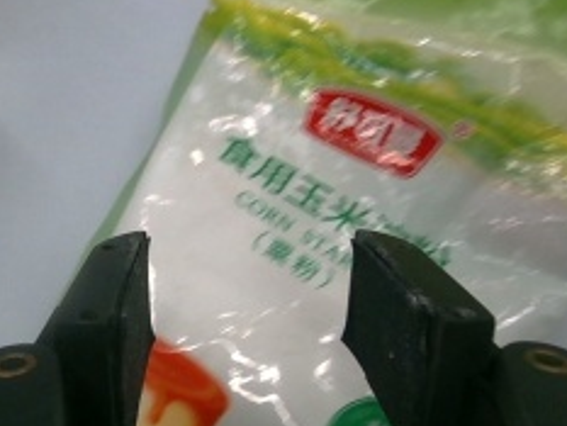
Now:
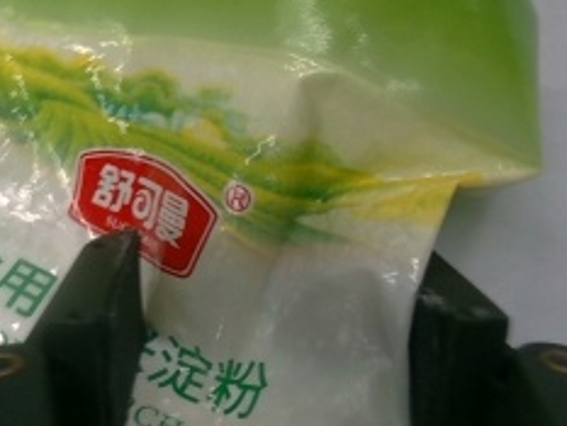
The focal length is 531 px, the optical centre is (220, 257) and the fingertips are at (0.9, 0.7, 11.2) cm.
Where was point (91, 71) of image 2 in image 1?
[331, 33]
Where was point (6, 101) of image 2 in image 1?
[258, 45]
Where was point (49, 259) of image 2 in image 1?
[290, 157]
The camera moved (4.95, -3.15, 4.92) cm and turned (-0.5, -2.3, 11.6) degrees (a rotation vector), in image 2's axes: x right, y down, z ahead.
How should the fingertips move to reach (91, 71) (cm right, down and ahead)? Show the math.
In image 1: (331, 33)
Lens distortion: small
Without the rotation = (331, 33) rotated by (0.5, 2.3, -11.6) degrees = (305, 6)
Disparity in x = 305 - 91 = 214 px
Pixels from centre = 305 - 220 = 85 px
Depth = (focal length × move right - pixels from centre × move ahead) / disparity = (531 × 4.95 - 85 × 4.92) / 214 = (2628.45 - 418.2) / 214 = 2210.25 / 214 = 10.3 cm
Right of the camera = (x - centre x) × depth / focal length = (91 - 220) × 10.3 / 531 = -2.5 cm
Down from the camera = (y - centre y) × depth / focal length = (71 - 257) × 10.3 / 531 = -3.6 cm
Offset = (right, down, depth) - fingertips = (-2.5, -3.6, 10.3) - (0.9, 0.7, 11.2) = (-3.4, -4.3, -0.9) cm
Between the fingers? no
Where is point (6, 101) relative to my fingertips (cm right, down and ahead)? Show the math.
In image 1: (258, 45)
Lens distortion: small
Without the rotation = (258, 45) rotated by (0.5, 2.3, -11.6) degrees = (235, 34)
Disparity in x = 235 - 6 = 229 px
Pixels from centre = 235 - 220 = 15 px
Depth = (focal length × move right - pixels from centre × move ahead) / disparity = (531 × 4.95 - 15 × 4.92) / 229 = (2628.45 - 73.8) / 229 = 2554.65 / 229 = 11.2 cm
Right of the camera = (x - centre x) × depth / focal length = (6 - 220) × 11.2 / 531 = -4.5 cm
Down from the camera = (y - centre y) × depth / focal length = (101 - 257) × 11.2 / 531 = -3.3 cm
Offset = (right, down, depth) - fingertips = (-4.5, -3.3, 11.2) - (0.9, 0.7, 11.2) = (-5.4, -4.0, 0.0) cm
Between the fingers? no
